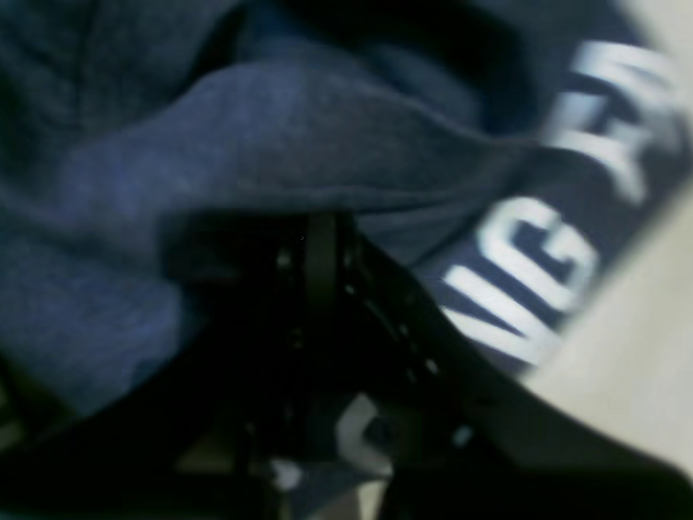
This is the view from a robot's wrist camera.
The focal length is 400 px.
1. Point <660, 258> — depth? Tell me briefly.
The camera is separated from point <660, 258> by 5.9 inches.
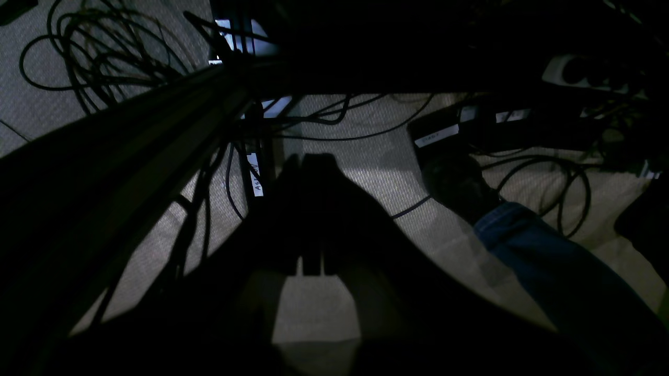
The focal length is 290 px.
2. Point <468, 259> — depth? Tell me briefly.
The camera is separated from point <468, 259> by 30.7 inches.
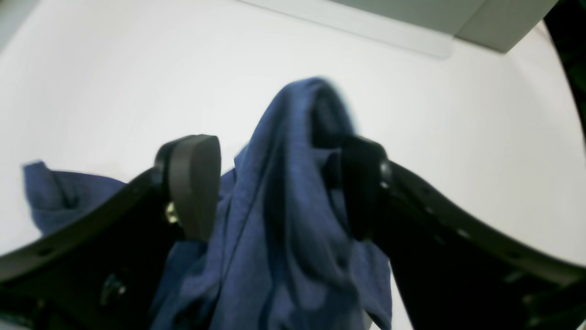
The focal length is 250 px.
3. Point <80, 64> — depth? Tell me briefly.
The camera is separated from point <80, 64> by 11.4 inches.
